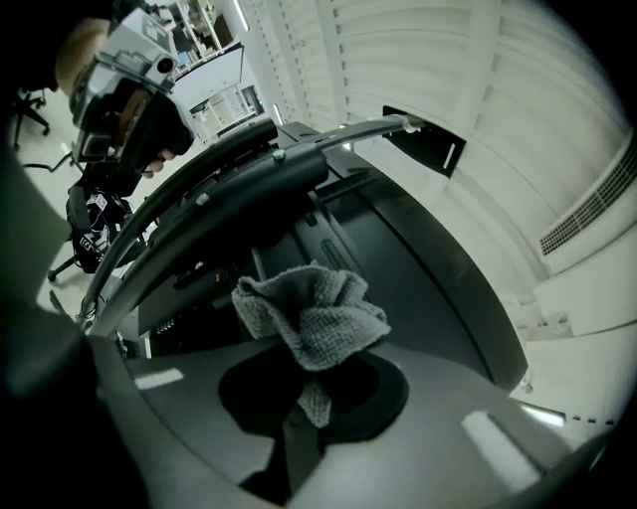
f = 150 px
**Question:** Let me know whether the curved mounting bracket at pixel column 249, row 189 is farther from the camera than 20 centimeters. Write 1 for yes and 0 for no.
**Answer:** 0

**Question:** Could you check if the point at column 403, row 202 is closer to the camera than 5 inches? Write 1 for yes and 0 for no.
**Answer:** 0

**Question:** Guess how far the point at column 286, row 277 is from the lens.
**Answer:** 9.1 centimeters

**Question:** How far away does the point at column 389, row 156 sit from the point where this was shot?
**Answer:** 161.0 centimeters

